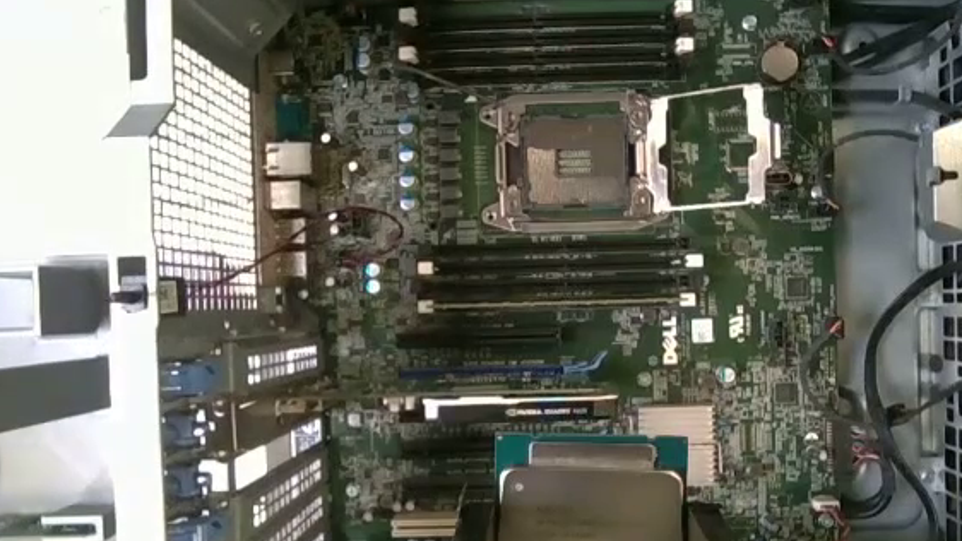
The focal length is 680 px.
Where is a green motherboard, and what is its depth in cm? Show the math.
Position in the image: (596, 254)
Endpoints: (312, 294), (832, 259)
Span in the image = sqrt((832 - 312)**2 + (294 - 259)**2) = 521 px
True span ~ 29.1 cm
Distance from the camera = focal length * true span / span in the image = 680 * 29.1 / 521 = 38.0 cm
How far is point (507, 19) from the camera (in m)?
0.373
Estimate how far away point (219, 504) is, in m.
0.269
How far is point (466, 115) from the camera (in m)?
0.374
